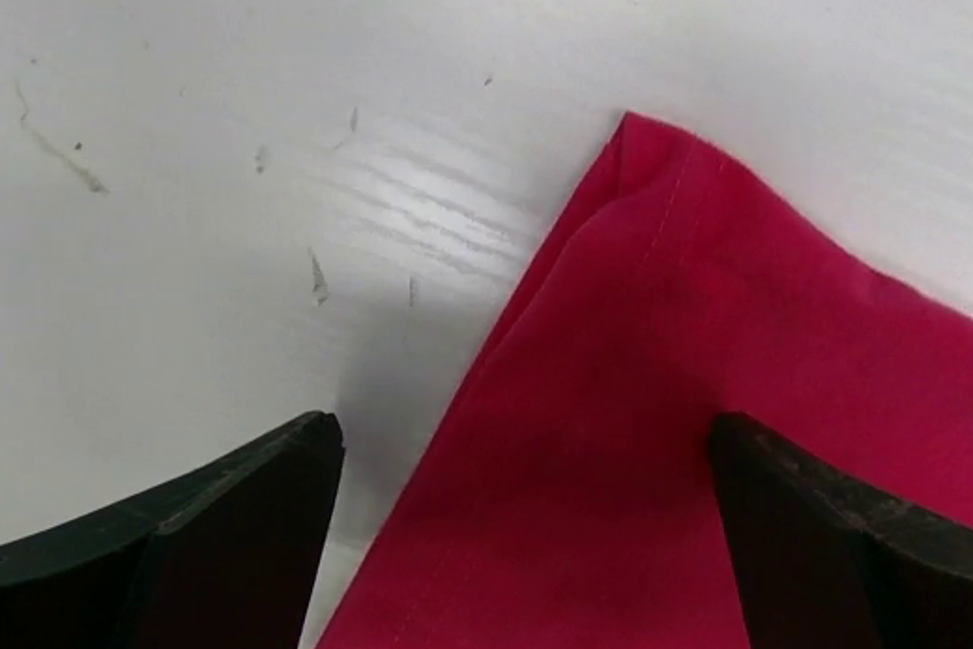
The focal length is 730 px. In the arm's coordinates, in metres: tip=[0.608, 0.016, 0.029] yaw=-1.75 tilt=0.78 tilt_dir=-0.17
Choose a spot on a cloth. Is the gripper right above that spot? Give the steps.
Cloth: at (537, 625)
Going straight down, the gripper lands at: (522, 422)
Error right in the image: about 0.003 m
Error up in the image: about -0.047 m
Image right, in the arm's axes = (cos(yaw), sin(yaw)) = (cos(-1.75), sin(-1.75)) = (-0.178, -0.984)
Image up, in the arm's axes = (-sin(yaw), cos(yaw)) = (0.984, -0.178)
Move = error right * image right + error up * image up = 0.003 * (-0.178, -0.984) + (-0.047) * (0.984, -0.178) = (-0.047, 0.005) m
Target = tip + move = (0.608, 0.016) + (-0.047, 0.005) = (0.561, 0.021) m
Distance to move = sqrt((-0.047)^2 + 0.005^2) = 0.047 m
Lined up (within 0.02 m)? 0.047 >= 0.02, so no
